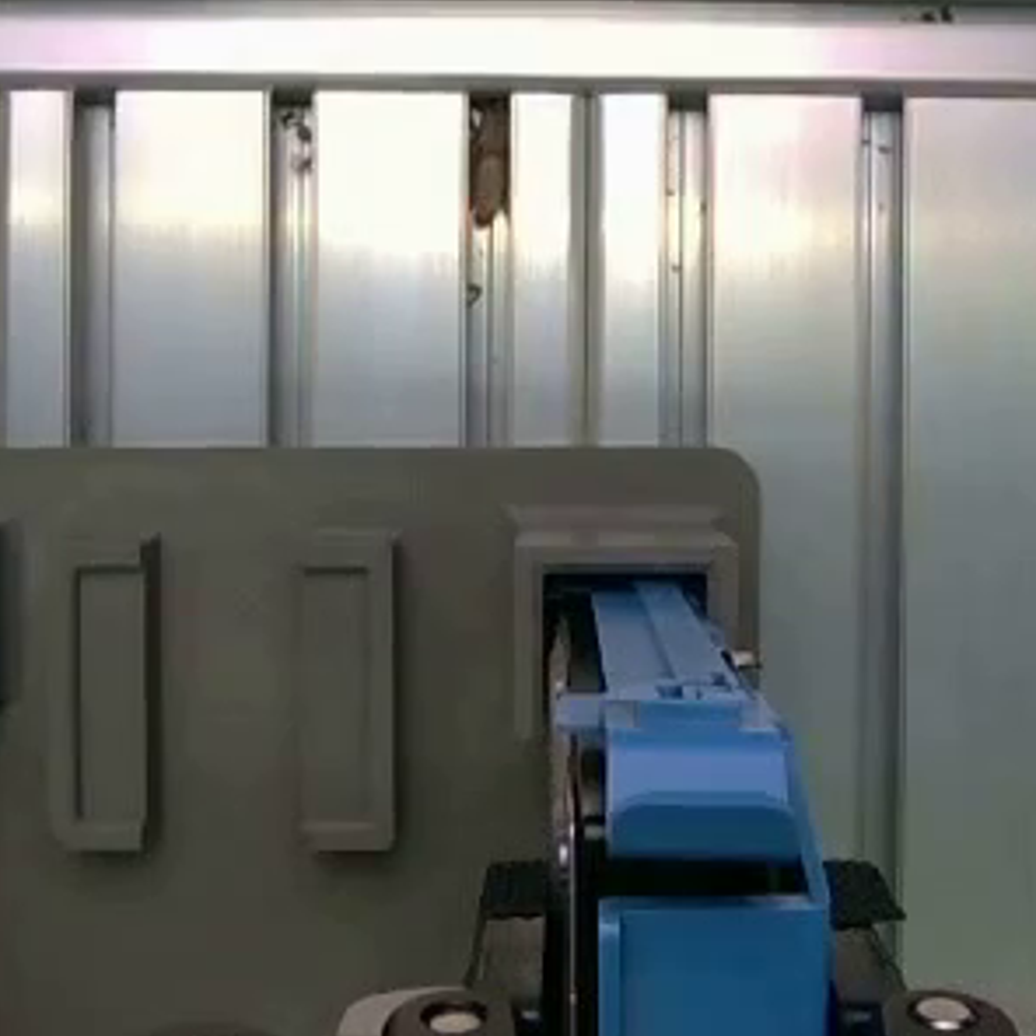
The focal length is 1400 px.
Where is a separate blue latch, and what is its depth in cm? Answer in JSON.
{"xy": [719, 908], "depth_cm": 12.3}
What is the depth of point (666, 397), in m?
0.283
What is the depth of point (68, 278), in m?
0.279
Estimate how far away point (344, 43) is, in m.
0.282
